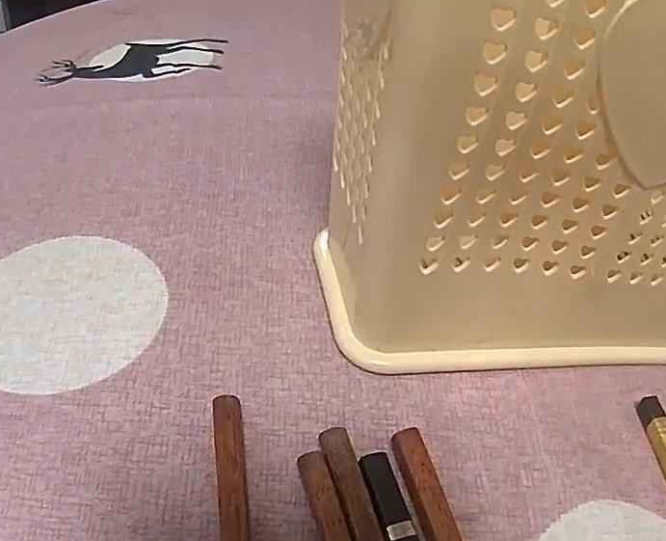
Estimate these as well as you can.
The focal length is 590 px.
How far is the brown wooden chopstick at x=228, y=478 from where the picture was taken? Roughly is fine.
Maybe 133 mm.
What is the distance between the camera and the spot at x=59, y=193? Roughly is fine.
It's roughly 218 mm from the lens.
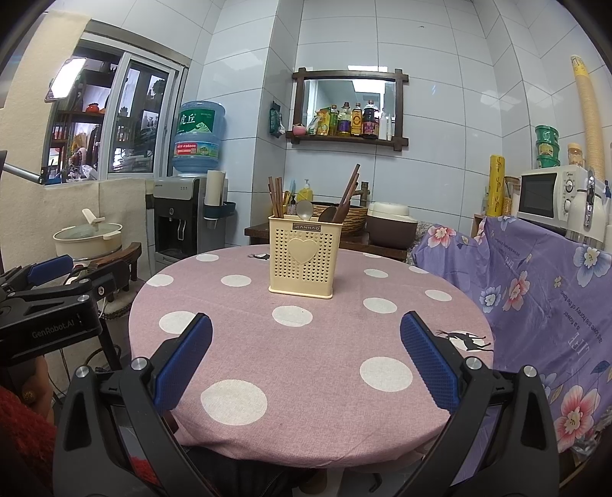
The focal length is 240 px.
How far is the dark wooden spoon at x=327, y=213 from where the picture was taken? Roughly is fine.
Maybe 491 mm.
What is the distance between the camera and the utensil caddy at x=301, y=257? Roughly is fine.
It's roughly 461 mm from the lens.
